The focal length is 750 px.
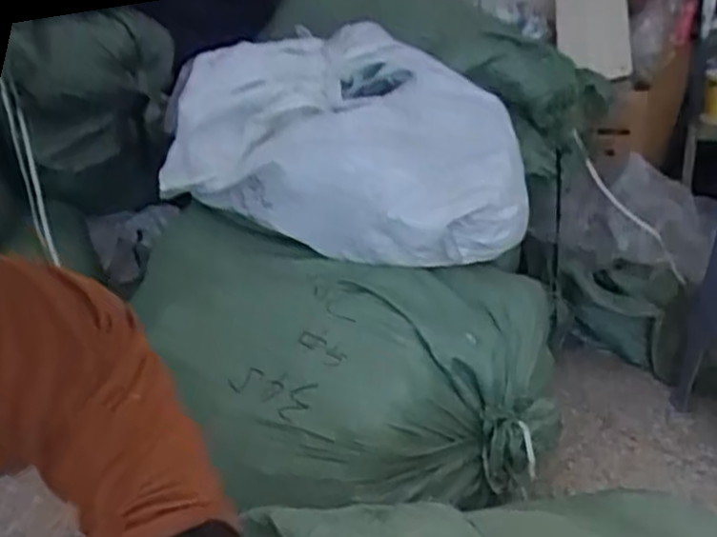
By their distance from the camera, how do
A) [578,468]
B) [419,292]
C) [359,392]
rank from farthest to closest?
[578,468]
[419,292]
[359,392]

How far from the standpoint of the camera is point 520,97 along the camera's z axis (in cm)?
154.4

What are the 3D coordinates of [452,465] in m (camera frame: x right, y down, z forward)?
(0.133, 0.279, 1.067)

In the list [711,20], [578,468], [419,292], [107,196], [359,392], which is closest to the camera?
[359,392]

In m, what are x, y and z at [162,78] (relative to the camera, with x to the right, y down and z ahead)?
(-0.498, -0.483, 1.910)

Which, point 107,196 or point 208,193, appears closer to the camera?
point 208,193

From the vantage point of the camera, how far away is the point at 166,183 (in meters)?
1.35

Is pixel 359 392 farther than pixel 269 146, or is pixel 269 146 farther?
pixel 269 146

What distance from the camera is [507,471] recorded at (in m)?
1.07

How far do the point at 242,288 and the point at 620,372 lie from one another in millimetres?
807

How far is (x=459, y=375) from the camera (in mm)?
1086

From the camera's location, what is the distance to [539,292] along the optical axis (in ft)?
4.27

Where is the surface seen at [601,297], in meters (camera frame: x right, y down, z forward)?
(0.489, 0.059, 1.515)

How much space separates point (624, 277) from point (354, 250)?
64.5 centimetres

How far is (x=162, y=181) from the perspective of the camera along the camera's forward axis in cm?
134.8

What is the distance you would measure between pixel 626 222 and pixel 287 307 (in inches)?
34.79

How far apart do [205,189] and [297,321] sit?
34.5 centimetres

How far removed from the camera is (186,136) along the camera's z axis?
135.5cm

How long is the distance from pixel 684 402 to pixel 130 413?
1.28m

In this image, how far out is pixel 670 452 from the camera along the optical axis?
1.28 metres

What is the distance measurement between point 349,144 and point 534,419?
0.51m

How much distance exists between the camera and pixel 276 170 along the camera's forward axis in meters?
1.27

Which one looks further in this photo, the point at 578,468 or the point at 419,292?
the point at 578,468
